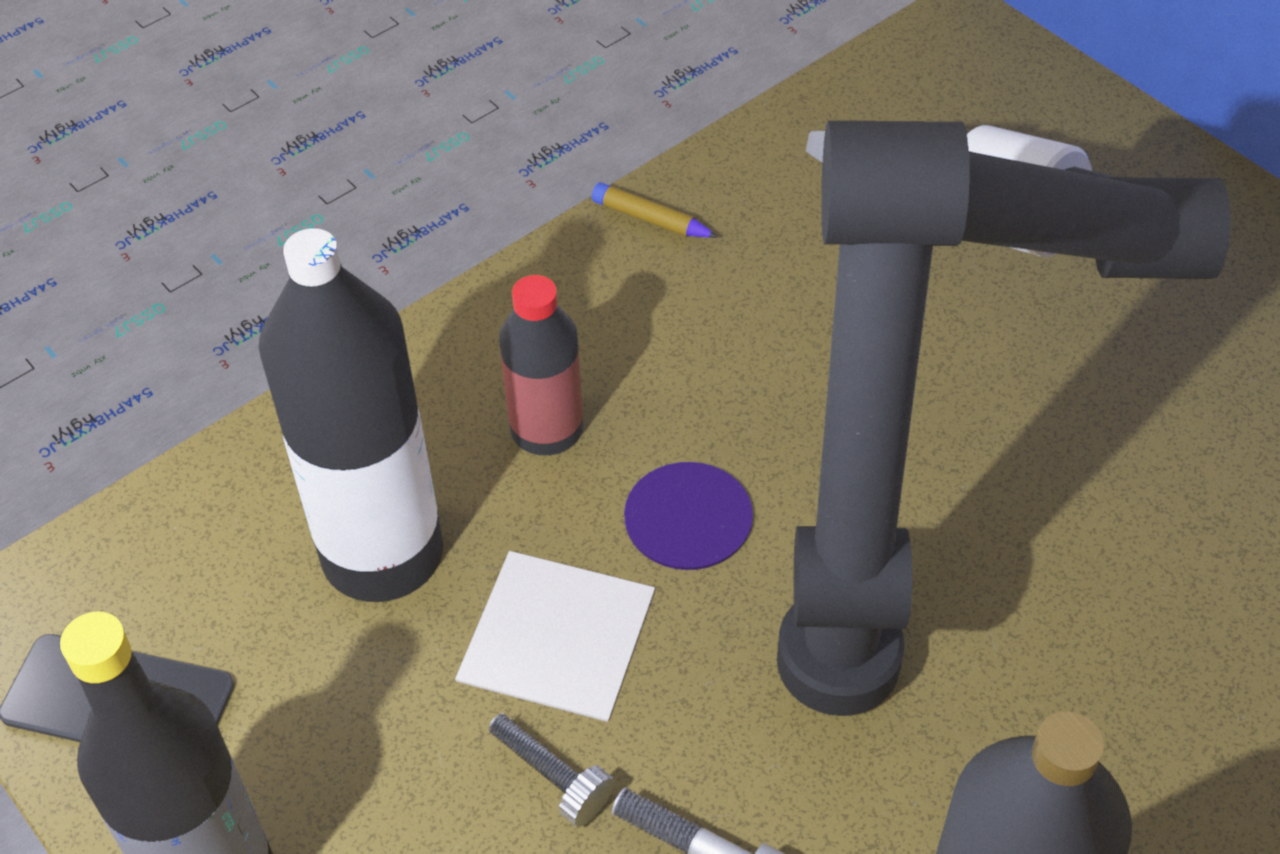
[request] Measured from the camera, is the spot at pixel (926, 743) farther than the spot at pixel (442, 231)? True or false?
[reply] False
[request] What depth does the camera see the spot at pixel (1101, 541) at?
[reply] 1236 mm
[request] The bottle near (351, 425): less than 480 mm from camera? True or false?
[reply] False
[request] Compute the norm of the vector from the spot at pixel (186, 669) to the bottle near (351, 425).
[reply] 240 mm
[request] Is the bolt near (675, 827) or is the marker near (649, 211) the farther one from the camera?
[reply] The marker
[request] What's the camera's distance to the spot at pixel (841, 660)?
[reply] 1127 mm
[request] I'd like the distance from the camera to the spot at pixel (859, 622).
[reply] 1075 mm
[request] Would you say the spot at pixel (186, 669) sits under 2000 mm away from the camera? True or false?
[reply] True
